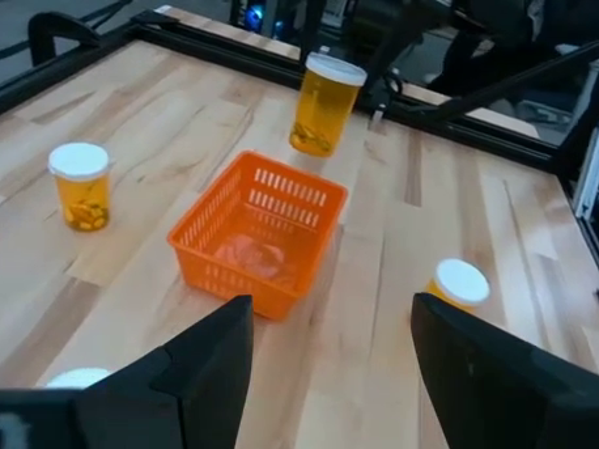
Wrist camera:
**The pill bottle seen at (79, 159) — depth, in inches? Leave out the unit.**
13.5

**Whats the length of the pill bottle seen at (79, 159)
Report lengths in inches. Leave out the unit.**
3.0

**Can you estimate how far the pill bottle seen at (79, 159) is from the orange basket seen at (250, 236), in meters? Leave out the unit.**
0.164

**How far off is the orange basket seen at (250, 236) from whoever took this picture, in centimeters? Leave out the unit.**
42.0

